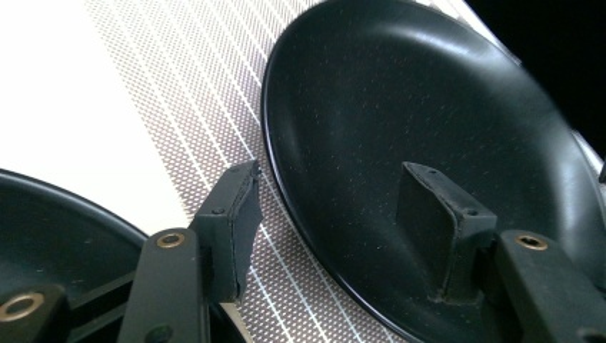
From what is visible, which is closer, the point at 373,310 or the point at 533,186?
the point at 373,310

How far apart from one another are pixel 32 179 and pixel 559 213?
243 mm

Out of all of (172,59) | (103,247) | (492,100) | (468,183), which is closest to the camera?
(103,247)

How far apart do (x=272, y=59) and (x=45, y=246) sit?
0.110m

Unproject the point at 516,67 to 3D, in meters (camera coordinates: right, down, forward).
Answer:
(0.145, -0.071, 0.209)

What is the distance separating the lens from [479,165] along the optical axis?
7.50 inches

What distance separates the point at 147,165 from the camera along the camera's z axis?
13.4cm

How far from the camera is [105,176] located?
0.415 feet

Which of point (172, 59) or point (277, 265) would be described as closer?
point (277, 265)

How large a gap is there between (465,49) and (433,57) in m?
0.024

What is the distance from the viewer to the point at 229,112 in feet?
0.517

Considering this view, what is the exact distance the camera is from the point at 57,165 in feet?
0.403

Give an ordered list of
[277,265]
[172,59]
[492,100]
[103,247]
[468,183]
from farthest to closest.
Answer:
1. [492,100]
2. [468,183]
3. [172,59]
4. [277,265]
5. [103,247]

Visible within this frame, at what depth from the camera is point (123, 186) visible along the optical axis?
12.7 cm

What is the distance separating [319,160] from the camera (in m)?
0.152

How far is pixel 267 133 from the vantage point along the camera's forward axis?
128 millimetres

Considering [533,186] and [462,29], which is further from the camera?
[462,29]

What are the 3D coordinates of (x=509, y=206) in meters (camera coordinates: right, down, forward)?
(0.121, 0.020, 0.181)

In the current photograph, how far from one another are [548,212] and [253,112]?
0.179 meters

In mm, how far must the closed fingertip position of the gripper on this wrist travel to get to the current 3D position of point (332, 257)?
25

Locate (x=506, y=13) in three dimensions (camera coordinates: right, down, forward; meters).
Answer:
(0.187, -0.145, 0.282)

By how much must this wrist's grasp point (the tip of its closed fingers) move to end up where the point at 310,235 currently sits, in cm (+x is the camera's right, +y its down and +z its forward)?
(-0.7, 1.6, 0.3)

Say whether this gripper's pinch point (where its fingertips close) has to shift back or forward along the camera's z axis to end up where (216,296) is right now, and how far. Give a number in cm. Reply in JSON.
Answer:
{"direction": "back", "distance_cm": 3.8}

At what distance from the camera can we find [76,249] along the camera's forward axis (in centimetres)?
8.6

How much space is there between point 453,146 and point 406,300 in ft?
0.365

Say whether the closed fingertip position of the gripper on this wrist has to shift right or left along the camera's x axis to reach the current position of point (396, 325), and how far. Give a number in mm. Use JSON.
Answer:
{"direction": "right", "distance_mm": 24}

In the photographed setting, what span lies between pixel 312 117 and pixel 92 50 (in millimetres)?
111
